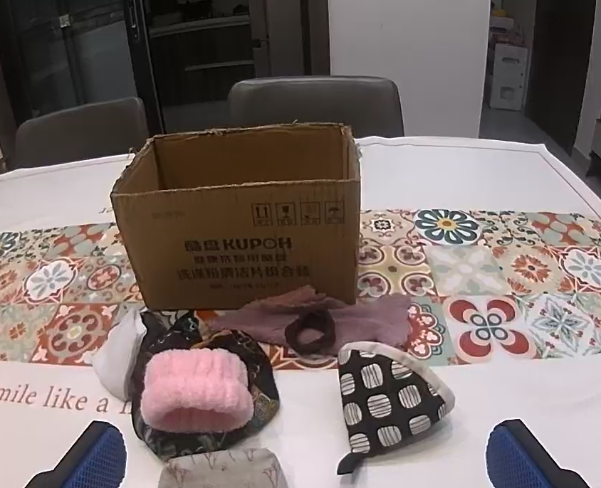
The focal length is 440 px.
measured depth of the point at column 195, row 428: 316 millimetres
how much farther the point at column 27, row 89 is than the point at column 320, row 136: 1234 millimetres
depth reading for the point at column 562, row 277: 486 millimetres
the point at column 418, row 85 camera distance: 1577 millimetres
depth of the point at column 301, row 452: 326 millimetres
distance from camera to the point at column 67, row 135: 923 millimetres
